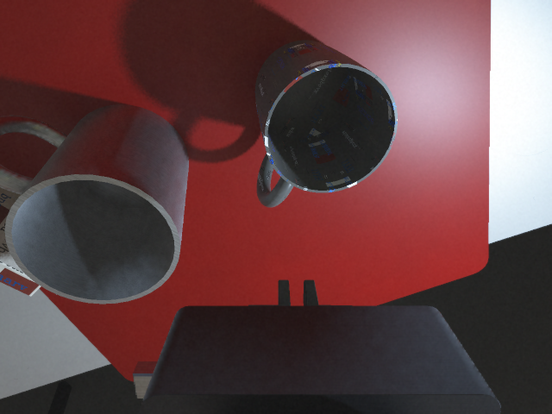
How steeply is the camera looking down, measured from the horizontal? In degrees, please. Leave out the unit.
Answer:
56
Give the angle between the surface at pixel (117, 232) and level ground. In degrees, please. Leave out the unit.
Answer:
90
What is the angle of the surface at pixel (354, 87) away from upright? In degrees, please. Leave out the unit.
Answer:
3
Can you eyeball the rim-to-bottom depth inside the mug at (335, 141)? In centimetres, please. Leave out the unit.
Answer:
7.4
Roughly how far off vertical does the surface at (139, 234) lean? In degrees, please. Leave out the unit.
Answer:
0
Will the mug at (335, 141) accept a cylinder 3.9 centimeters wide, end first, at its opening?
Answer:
Yes
